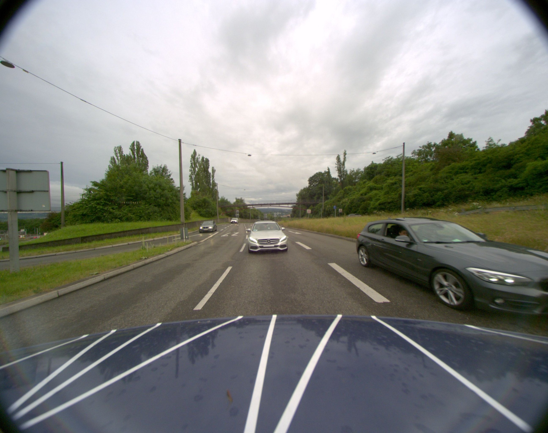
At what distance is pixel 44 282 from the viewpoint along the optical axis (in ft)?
17.0

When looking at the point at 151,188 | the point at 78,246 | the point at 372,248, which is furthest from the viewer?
the point at 151,188

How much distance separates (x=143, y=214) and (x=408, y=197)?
3736 cm

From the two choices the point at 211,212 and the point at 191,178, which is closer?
the point at 211,212

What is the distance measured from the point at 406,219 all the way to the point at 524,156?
19.8 m

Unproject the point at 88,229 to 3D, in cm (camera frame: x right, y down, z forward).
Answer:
(-1821, 106, 1874)

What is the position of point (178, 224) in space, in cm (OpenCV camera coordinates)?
(-1181, 71, 2355)

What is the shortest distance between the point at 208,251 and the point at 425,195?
28.9 m

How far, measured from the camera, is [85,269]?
22.1ft

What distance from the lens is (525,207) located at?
6904 mm

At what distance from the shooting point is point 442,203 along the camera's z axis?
24393mm

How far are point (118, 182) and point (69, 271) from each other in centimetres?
2305

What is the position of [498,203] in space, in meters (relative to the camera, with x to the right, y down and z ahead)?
(21.96, -1.50, 18.89)

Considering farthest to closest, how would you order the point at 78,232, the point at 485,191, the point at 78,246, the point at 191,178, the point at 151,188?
the point at 191,178 → the point at 151,188 → the point at 485,191 → the point at 78,232 → the point at 78,246

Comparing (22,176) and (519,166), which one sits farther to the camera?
(519,166)

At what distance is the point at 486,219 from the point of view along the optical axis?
7.78 m

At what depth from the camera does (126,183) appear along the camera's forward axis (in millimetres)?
26928

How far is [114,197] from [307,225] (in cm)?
2443

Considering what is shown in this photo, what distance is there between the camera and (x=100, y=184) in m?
24.3

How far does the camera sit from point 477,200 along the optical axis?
827 inches

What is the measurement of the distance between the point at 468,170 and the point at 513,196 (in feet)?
23.3

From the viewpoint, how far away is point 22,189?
23.2 feet

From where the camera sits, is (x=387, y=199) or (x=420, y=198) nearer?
(x=420, y=198)
